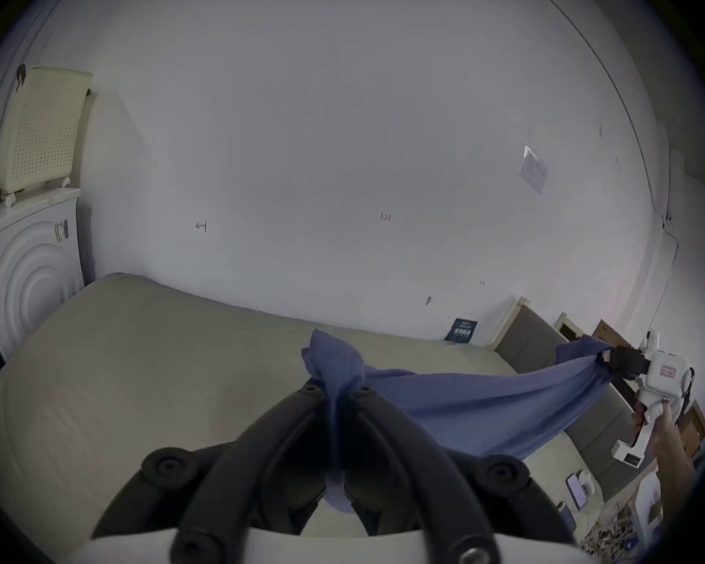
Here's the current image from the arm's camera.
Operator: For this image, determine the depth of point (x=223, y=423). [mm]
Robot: 394mm
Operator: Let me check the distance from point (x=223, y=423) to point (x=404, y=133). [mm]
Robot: 1000mm
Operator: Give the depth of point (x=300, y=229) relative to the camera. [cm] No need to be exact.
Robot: 77cm
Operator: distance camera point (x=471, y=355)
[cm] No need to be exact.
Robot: 102cm
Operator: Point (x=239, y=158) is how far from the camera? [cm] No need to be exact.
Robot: 63cm
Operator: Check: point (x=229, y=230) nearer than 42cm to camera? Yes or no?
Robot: No
